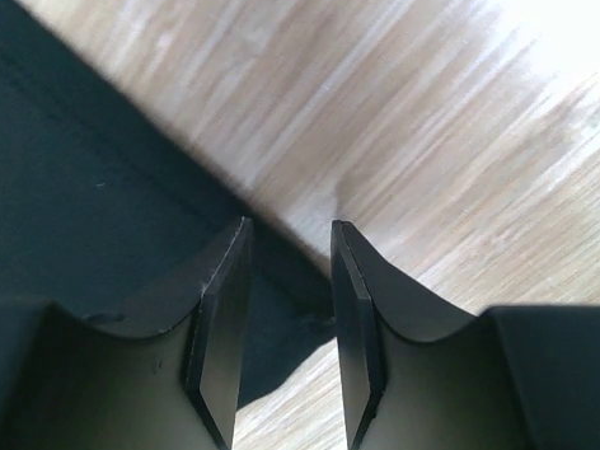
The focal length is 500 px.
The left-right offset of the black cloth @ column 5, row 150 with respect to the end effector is 9.4 centimeters left.
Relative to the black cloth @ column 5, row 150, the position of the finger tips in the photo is lower.
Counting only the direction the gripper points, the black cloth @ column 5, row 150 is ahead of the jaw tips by 2.8 centimeters.
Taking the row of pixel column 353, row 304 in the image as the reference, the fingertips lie above it.
